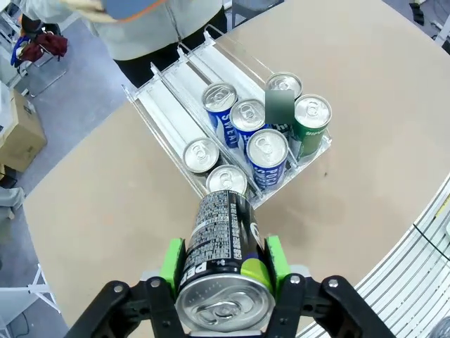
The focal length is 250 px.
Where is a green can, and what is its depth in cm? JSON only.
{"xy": [313, 109], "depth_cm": 31.8}
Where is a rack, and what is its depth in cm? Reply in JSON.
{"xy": [167, 102], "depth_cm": 52.3}
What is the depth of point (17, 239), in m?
1.49
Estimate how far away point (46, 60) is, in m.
2.12
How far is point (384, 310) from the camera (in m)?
0.44
